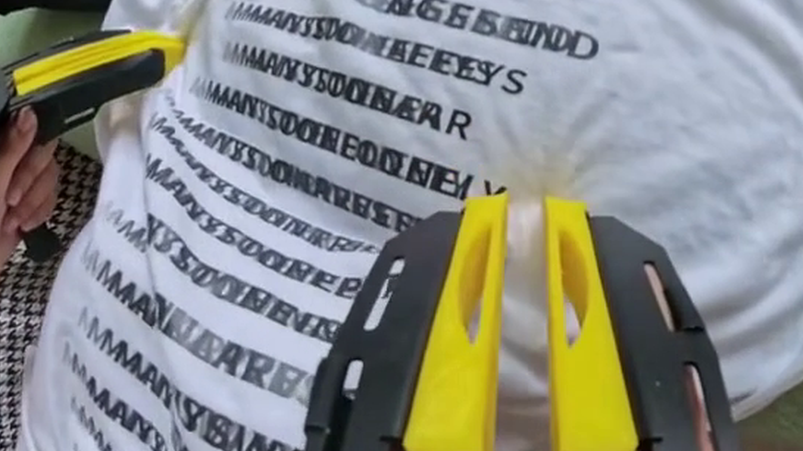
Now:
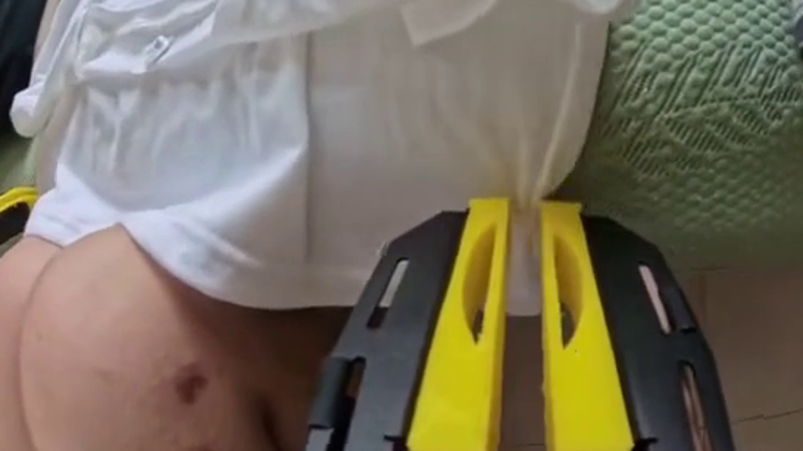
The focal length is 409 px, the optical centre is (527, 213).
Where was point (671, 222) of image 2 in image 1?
[779, 433]
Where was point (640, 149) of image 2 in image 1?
[796, 394]
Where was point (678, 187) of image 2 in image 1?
[799, 418]
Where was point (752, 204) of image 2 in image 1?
out of view
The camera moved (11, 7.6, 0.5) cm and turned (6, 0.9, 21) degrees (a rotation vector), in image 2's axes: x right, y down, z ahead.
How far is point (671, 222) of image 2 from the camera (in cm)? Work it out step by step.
In image 1: (779, 433)
Lens distortion: too large to triangulate
Depth by eye ≈ 16.5 cm
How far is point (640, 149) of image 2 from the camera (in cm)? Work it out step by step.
In image 1: (796, 394)
Lens distortion: too large to triangulate
Depth by eye ≈ 15.2 cm
